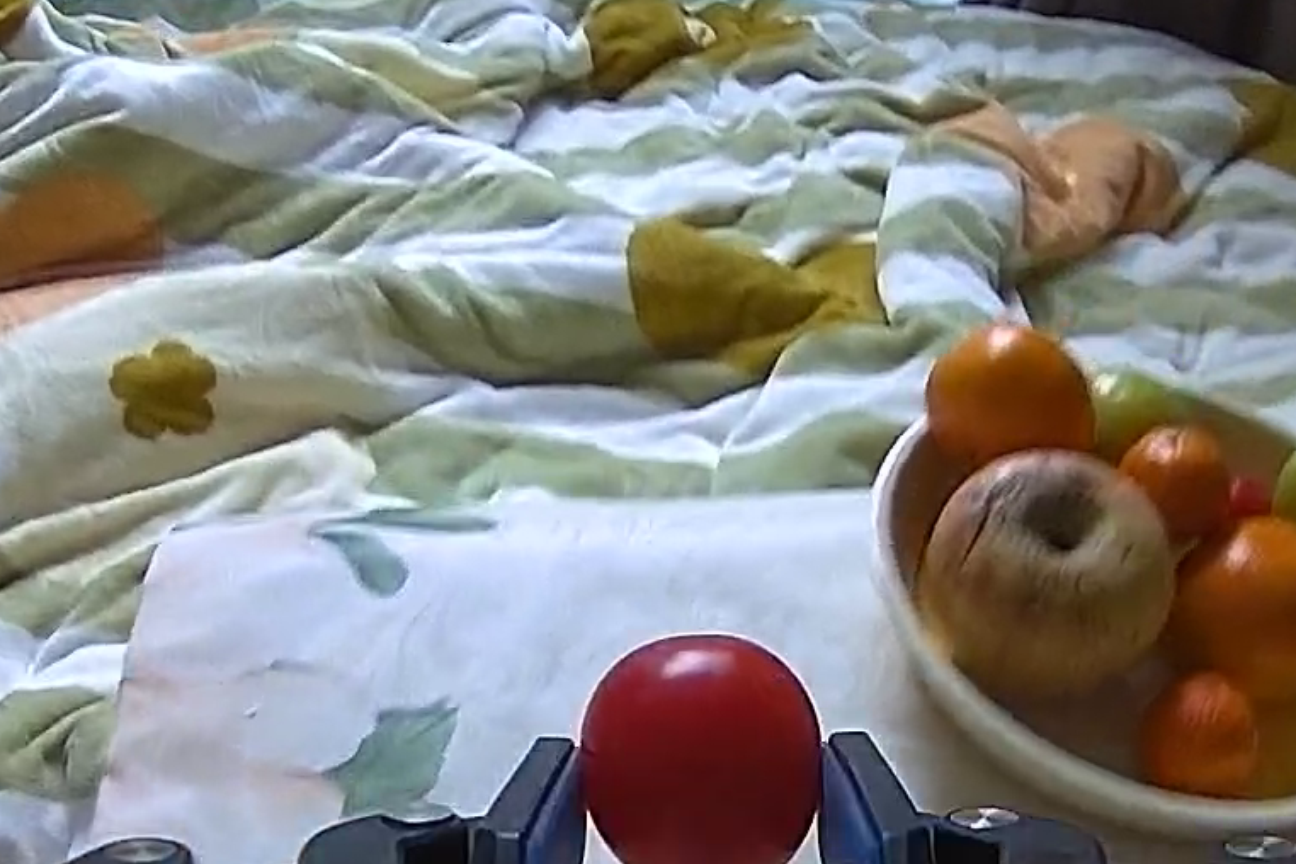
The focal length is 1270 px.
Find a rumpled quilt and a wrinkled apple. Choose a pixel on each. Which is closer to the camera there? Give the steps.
Rumpled quilt: at (113, 208), depth ≈ 79.2 cm
Wrinkled apple: at (1043, 570), depth ≈ 33.0 cm
Compare the depths: 33.0 < 79.2
Answer: wrinkled apple
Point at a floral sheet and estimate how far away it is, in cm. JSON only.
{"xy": [368, 652], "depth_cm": 36.9}
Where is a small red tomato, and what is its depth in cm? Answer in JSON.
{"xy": [698, 767], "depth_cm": 13.7}
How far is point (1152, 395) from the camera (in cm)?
40.8
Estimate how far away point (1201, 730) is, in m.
0.323
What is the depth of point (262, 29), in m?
1.017
